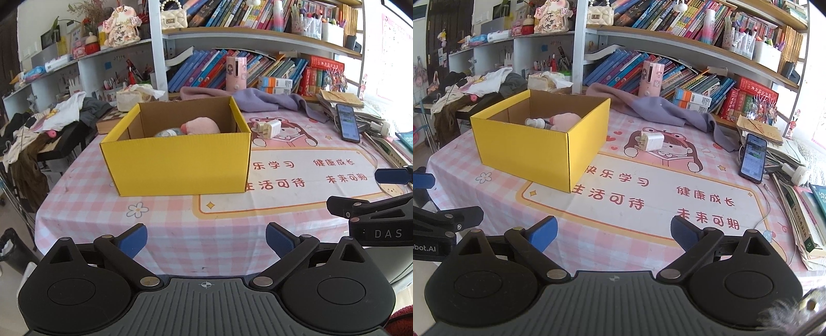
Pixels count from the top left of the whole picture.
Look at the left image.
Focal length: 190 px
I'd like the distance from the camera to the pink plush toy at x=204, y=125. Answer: 0.405m.
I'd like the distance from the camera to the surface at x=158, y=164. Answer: 0.301m.
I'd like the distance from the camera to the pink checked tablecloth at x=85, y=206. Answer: 0.326m.
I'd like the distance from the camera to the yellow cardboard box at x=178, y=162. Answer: 0.299m.
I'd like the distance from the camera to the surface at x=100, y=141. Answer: 0.550m.
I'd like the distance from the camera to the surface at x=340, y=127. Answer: 0.531m.
